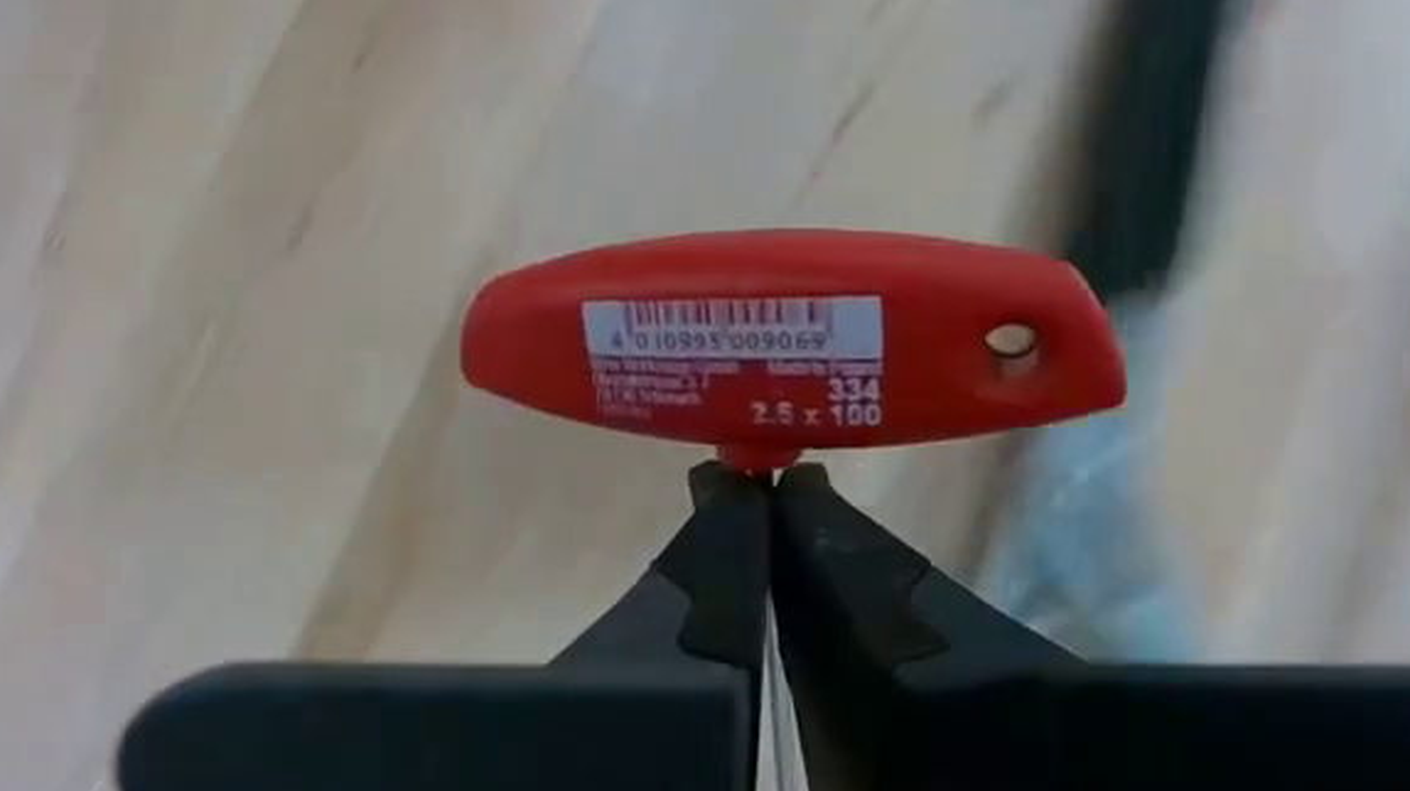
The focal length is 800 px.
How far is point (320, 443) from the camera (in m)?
0.129
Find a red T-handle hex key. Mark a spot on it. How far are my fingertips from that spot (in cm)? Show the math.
Where the fingertips would meet: at (774, 504), depth ≈ 11.0 cm
Red T-handle hex key: at (789, 357), depth ≈ 8.5 cm
Ahead = object depth - fingertip depth = 8.5 - 11.0 = -2.5 cm
Right of the fingertips ≈ -0.1 cm
Down from the fingertips ≈ -2.0 cm
Total distance = √(ahead² + right² + down²) = √((-2.5)² + (-0.1)² + (-2.0)²) = 3.2 cm
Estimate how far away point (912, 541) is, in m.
0.153
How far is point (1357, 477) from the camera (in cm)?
17.6
